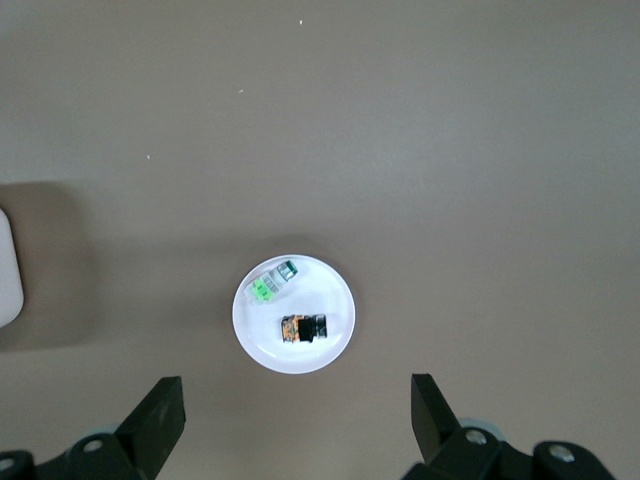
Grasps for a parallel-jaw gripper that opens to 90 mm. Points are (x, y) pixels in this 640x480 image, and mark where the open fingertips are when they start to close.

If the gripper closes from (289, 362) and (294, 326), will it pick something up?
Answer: No

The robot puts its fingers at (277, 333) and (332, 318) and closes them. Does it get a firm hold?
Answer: Yes

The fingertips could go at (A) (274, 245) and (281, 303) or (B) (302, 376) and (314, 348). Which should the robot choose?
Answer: A

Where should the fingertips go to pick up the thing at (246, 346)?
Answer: [[230, 289], [289, 288]]

